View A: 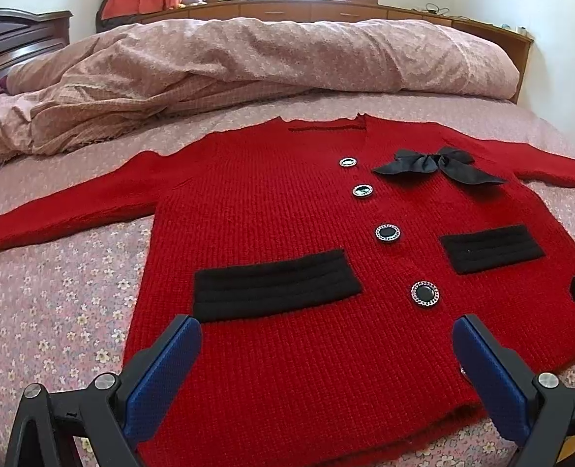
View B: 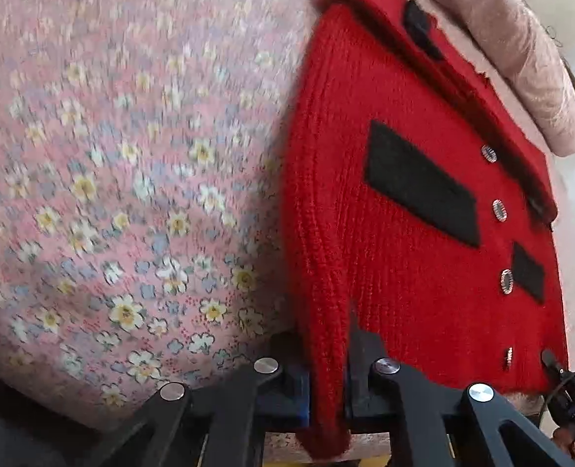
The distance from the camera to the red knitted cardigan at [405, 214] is 0.159 m.
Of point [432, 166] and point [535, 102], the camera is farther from point [535, 102].
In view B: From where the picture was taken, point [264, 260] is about 0.118 m away.
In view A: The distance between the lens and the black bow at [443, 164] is 0.346 m.
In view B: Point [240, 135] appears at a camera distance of 0.128 m.
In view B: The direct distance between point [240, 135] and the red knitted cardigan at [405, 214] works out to 0.098 m.
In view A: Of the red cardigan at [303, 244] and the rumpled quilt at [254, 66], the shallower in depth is the red cardigan.
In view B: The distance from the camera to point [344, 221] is 0.134 m.
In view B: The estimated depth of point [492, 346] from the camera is 0.177 m.
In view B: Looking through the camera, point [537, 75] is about 0.462 m away.
